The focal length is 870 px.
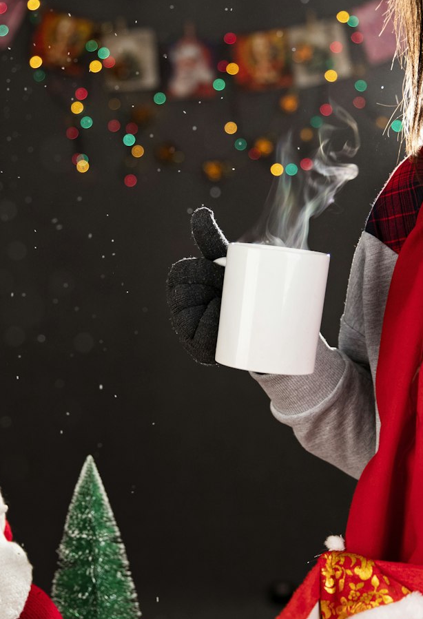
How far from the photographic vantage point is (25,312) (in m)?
1.99

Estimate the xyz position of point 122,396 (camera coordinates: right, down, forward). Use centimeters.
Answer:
(-21, 20, 202)

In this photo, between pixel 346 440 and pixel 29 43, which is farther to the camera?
pixel 29 43

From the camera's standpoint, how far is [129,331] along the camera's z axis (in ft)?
6.56

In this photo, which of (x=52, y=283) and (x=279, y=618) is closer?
(x=279, y=618)

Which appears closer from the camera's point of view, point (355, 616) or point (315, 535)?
point (355, 616)

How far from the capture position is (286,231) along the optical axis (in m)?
1.04

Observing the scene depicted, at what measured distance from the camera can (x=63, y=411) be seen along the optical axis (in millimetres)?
2017

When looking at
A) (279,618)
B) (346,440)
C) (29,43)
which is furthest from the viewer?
(29,43)

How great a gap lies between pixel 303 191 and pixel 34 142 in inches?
43.7

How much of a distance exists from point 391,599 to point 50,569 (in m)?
1.42

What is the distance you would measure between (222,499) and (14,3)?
1.24 metres

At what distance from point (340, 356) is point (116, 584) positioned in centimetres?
64

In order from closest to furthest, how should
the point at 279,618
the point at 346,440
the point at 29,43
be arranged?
the point at 279,618
the point at 346,440
the point at 29,43

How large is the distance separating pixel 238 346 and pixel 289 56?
1302mm

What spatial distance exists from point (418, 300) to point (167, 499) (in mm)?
1272

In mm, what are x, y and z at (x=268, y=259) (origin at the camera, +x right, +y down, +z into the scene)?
(53, -46, 817)

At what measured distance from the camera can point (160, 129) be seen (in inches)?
78.3

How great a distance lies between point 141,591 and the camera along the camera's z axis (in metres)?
2.06

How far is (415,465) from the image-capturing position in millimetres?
869

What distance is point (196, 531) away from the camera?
2053 millimetres

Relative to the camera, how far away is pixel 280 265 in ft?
2.68

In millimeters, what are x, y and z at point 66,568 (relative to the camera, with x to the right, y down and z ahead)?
(-237, 424, 1407)
